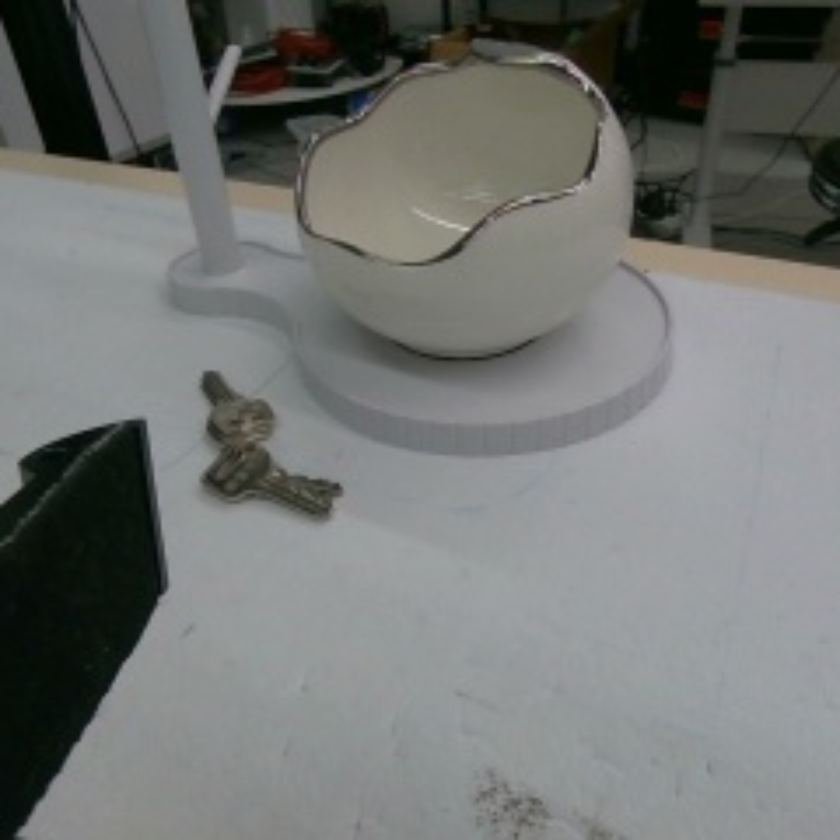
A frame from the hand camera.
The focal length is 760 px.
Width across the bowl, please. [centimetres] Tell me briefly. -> In reality, the bowl is 12 cm wide.
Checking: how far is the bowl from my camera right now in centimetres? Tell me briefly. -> The bowl lies at roughly 35 cm from the camera.
